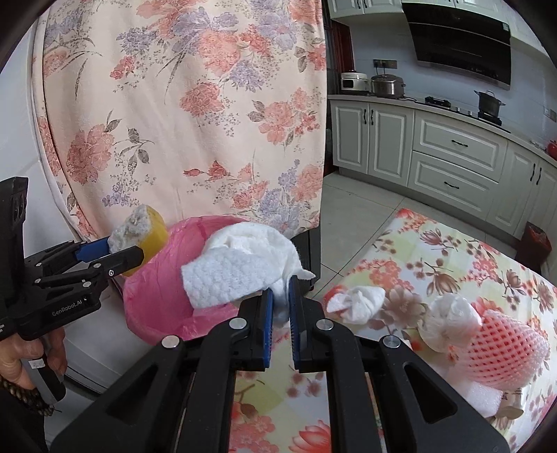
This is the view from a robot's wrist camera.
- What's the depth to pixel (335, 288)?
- approximately 310mm
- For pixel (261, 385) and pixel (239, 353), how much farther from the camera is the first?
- approximately 142mm
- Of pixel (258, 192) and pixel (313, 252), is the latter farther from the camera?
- yes
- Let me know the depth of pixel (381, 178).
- approximately 1673mm
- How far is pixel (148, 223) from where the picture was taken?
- approximately 170mm
